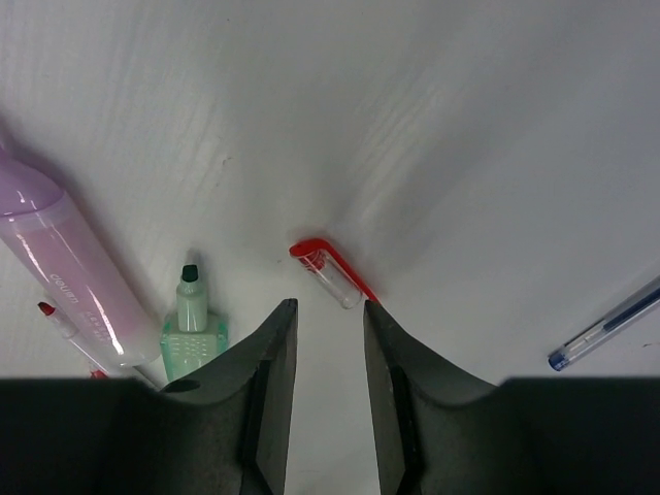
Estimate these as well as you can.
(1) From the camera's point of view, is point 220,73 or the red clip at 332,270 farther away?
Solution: The red clip at 332,270.
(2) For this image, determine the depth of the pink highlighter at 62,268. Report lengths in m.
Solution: 0.13 meters.
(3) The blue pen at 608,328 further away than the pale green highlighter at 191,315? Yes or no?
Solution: Yes.
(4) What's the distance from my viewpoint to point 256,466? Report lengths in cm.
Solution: 7 centimeters.
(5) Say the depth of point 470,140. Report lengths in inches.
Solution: 5 inches.
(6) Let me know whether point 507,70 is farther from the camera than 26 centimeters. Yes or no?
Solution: No.
